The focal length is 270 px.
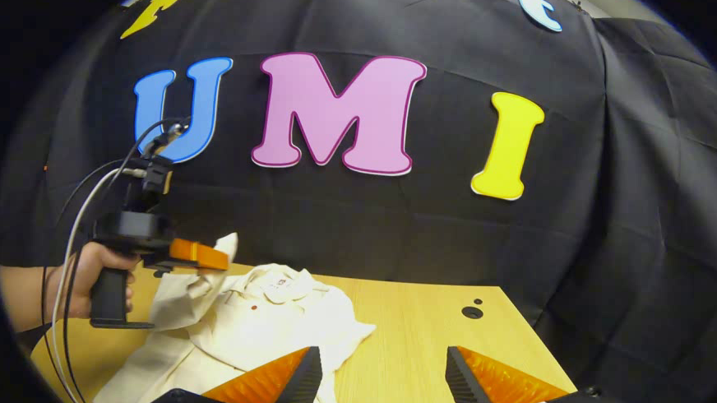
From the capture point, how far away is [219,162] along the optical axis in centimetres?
57.0

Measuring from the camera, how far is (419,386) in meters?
0.31

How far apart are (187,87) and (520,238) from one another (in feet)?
3.30

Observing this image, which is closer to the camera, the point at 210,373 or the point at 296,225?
the point at 210,373

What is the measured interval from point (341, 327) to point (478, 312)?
348 mm

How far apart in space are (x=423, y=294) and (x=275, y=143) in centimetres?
56.2

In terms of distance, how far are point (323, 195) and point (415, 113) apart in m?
0.29

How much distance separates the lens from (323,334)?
42.4cm

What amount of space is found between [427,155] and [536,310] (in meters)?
0.77

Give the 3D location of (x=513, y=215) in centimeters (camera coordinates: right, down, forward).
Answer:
(41.8, 2.9, 62.6)

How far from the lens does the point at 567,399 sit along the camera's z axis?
42mm

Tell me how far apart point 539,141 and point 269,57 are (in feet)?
2.31

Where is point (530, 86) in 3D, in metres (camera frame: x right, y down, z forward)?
(0.433, -0.368, 0.522)

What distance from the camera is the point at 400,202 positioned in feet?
2.02

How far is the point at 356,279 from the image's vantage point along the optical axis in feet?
2.29

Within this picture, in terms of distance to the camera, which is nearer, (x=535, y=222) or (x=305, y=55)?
(x=305, y=55)

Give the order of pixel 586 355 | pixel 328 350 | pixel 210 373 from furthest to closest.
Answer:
pixel 586 355 > pixel 328 350 > pixel 210 373

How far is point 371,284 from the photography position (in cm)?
67.9

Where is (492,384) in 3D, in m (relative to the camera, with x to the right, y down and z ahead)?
(0.057, 0.087, 0.075)

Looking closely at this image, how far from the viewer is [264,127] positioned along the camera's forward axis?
1.788 feet

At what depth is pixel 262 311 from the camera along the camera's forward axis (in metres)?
0.47

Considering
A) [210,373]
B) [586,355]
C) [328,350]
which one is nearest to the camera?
[210,373]
